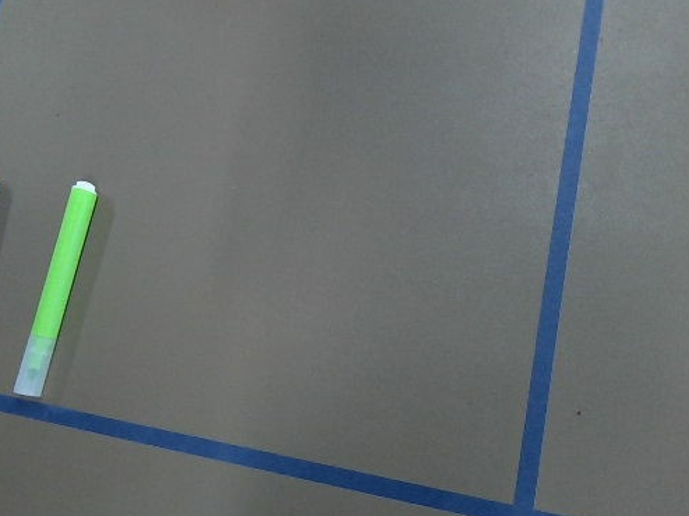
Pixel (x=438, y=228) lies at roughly 37.1 cm from the camera.
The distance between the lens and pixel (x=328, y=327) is 36.6 cm.
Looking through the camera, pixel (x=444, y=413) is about 34.6 cm away.
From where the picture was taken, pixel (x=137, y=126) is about 41.4 cm away.
